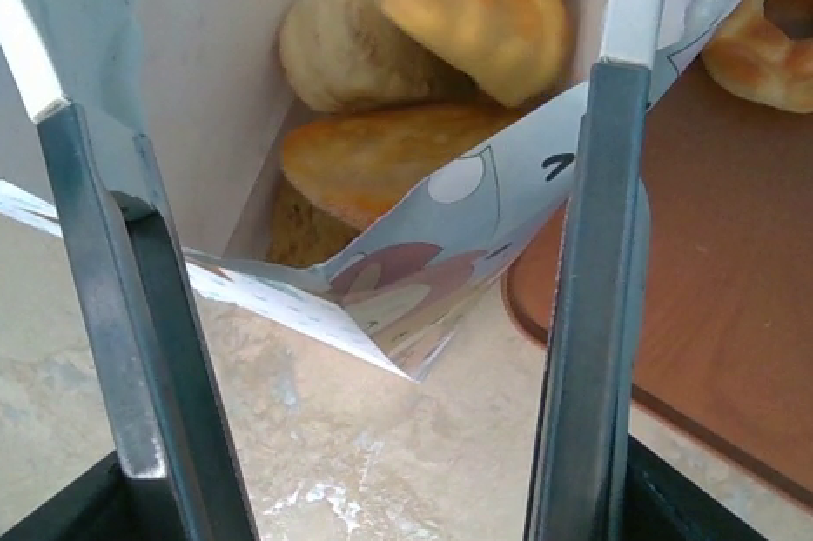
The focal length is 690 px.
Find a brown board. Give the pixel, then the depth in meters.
x=751, y=324, 0.330 m

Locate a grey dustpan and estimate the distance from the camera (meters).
This image doesn't seem to have a grey dustpan in it.

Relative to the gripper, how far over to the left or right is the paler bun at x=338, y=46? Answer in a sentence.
The TCP must translate sideways to align with the paler bun at x=338, y=46, by 0.017 m to the left.

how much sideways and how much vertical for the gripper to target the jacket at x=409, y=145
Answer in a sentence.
This photo doesn't show any jacket.

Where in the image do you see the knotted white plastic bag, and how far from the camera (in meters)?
I don't see any knotted white plastic bag in this image.

